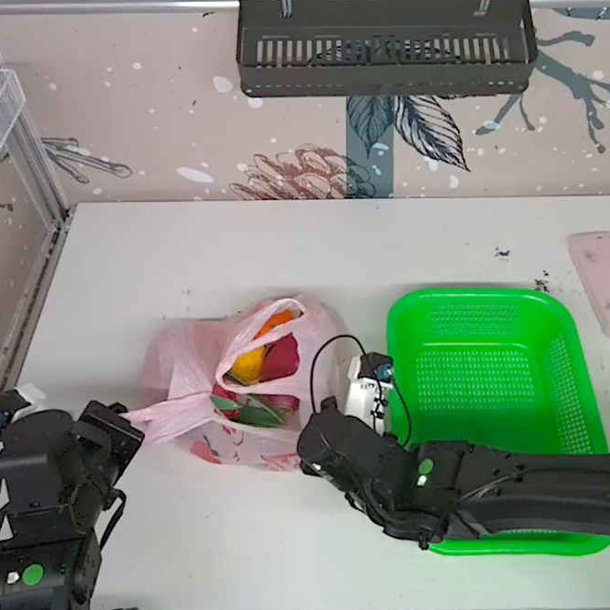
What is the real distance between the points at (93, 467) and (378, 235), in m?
0.73
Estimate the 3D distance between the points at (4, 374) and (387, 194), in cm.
73.7
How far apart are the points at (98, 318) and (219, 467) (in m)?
0.36
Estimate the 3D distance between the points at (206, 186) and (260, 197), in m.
0.10
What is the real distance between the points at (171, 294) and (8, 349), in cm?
28.4
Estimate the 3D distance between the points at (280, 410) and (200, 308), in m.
0.26
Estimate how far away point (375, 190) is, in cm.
127.8
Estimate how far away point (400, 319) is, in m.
0.98
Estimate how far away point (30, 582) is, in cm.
51.5
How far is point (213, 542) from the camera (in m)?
0.88
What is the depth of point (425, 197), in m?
1.28
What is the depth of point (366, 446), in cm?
61.7
